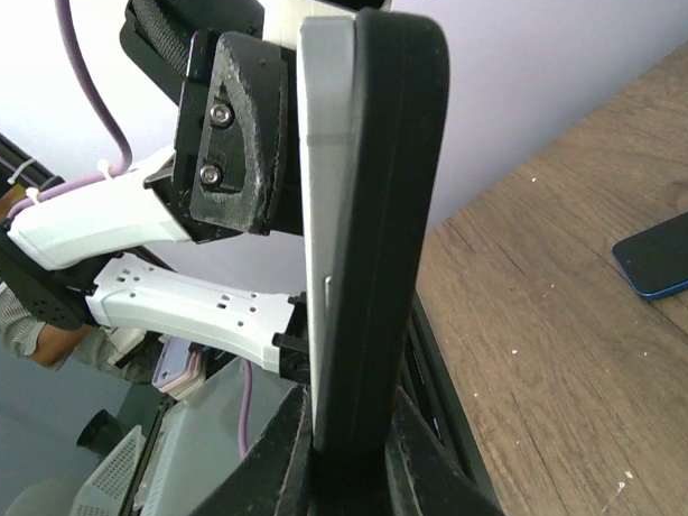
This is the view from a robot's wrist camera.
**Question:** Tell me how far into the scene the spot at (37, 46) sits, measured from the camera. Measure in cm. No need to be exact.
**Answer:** 55 cm.

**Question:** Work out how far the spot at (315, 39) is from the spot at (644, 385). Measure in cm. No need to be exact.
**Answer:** 37 cm.

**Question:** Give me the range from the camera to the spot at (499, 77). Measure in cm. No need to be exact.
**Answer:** 62 cm.

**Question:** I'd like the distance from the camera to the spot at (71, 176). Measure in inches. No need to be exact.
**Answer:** 25 in.

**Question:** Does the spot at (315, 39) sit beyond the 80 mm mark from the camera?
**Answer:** No.

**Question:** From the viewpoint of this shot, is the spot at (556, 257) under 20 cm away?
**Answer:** No.

